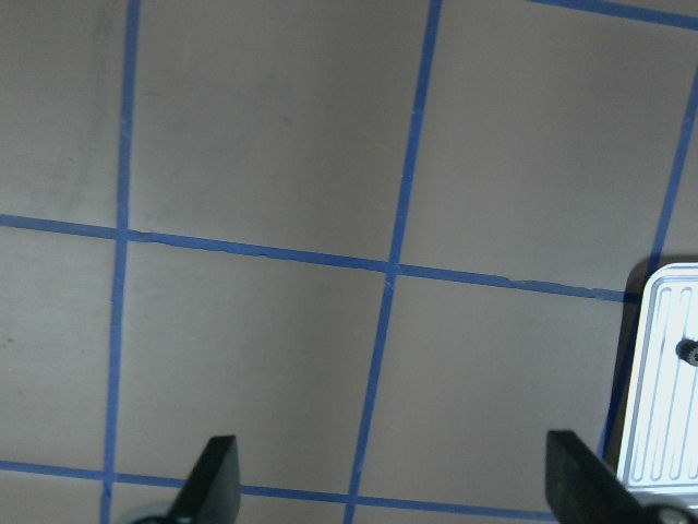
**Looking at this photo, what's the depth of the spot at (551, 102)?**
429 mm

**distance from camera to the spot at (98, 447)?**
485 mm

**How far back from the lens is the spot at (224, 45)?**
409 mm

**depth from camera for the spot at (229, 235)**
444 mm

**The spot at (373, 55) — depth?**
415 mm

**What's the camera depth reading for the spot at (645, 374)?**
487 mm

**How far away from the viewer does the spot at (40, 93) sit?**
411 mm

**Next, the distance between the spot at (224, 45) and the spot at (229, 235).**
155 mm

